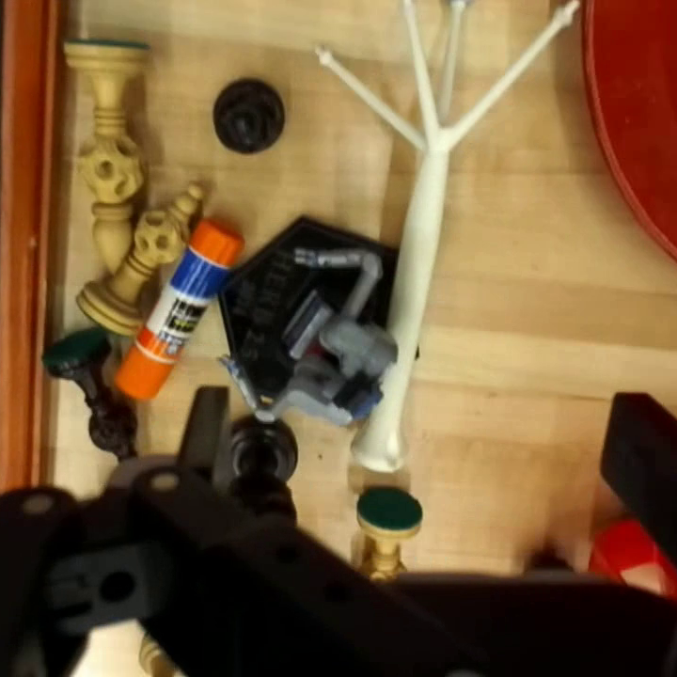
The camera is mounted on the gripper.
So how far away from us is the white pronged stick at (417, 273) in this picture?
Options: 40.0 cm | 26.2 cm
26.2 cm
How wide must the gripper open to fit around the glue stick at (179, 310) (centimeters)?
1.8 cm
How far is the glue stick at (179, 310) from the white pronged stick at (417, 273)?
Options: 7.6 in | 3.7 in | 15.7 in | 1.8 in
3.7 in
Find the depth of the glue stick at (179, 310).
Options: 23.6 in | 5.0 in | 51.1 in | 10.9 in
10.9 in
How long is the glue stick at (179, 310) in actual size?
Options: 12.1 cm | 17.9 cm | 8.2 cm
8.2 cm
